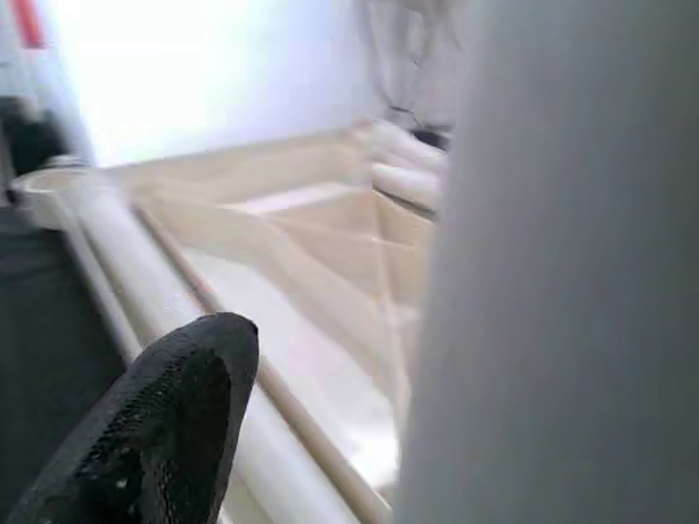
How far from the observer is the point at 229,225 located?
0.320 metres

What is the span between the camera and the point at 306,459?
16.5 centimetres

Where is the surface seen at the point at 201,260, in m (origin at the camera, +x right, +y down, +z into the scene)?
(-0.080, 0.000, 0.291)

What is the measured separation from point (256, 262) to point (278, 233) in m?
0.026

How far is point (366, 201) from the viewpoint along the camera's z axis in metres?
0.361

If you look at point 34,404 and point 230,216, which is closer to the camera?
point 34,404

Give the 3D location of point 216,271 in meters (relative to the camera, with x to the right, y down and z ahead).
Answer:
(-0.070, 0.005, 0.283)

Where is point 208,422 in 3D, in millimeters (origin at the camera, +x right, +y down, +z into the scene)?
(-20, 23, 76)

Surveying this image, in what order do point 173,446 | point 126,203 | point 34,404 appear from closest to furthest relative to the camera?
point 173,446
point 34,404
point 126,203

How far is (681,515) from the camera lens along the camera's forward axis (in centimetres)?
7.0

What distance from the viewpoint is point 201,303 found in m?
0.254

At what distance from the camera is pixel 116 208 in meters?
0.305

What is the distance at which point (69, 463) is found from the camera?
6.2 cm

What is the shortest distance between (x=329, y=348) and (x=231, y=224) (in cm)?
12.4

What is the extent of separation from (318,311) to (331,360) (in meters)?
0.036

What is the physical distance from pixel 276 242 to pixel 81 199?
0.116 meters

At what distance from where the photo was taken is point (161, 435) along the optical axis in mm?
66

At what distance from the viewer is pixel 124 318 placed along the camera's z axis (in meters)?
0.249

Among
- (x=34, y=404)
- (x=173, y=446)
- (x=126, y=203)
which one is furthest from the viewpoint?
(x=126, y=203)

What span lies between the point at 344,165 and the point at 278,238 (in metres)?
0.136

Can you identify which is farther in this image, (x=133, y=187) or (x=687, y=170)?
(x=133, y=187)

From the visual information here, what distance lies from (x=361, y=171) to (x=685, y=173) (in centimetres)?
34.3

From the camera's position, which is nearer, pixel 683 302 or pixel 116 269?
pixel 683 302
